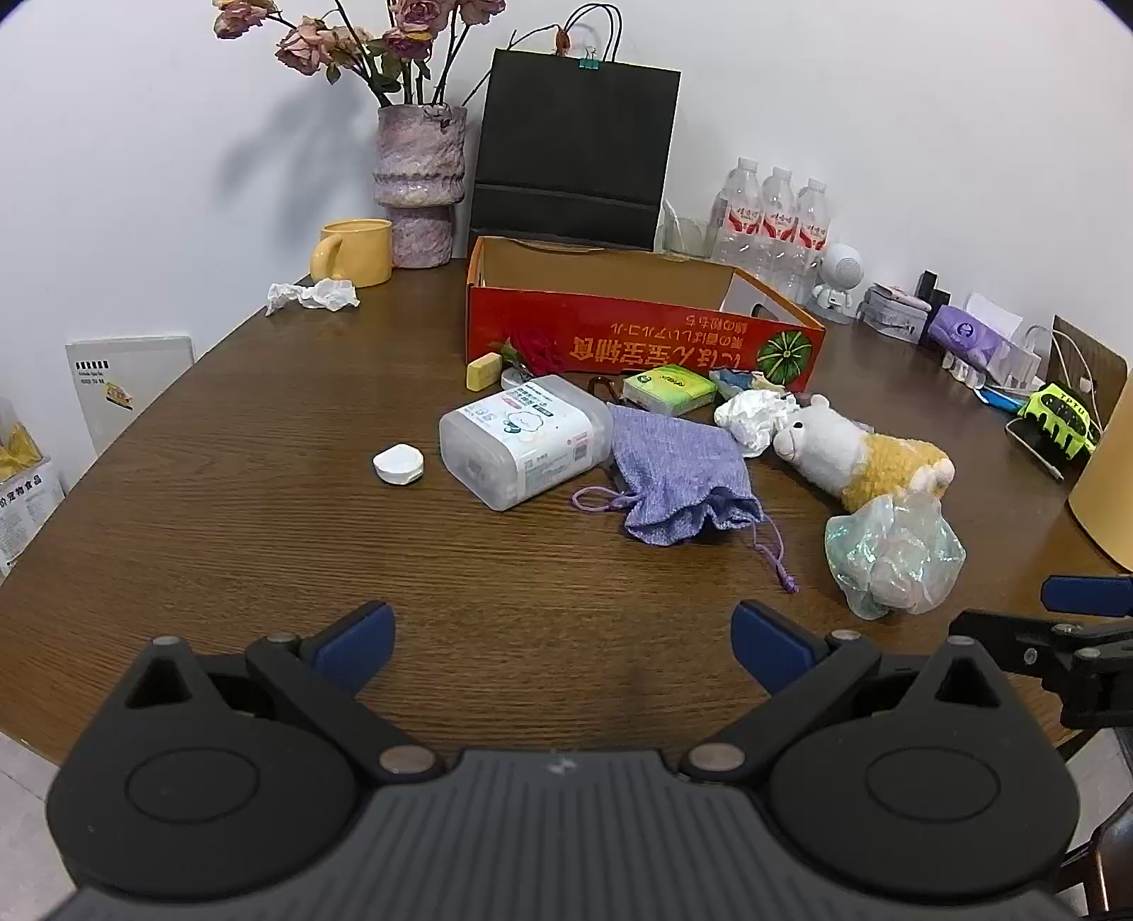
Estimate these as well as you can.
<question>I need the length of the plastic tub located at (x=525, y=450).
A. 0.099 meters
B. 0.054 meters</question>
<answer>A. 0.099 meters</answer>
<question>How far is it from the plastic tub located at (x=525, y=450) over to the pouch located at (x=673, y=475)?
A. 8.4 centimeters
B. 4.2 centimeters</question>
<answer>A. 8.4 centimeters</answer>
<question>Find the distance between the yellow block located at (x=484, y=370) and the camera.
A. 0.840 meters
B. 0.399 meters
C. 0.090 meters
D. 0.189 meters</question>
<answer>B. 0.399 meters</answer>
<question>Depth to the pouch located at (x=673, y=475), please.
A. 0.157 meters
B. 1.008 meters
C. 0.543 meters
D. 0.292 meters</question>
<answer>D. 0.292 meters</answer>
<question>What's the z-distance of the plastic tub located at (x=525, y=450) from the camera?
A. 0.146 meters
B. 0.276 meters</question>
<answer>B. 0.276 meters</answer>
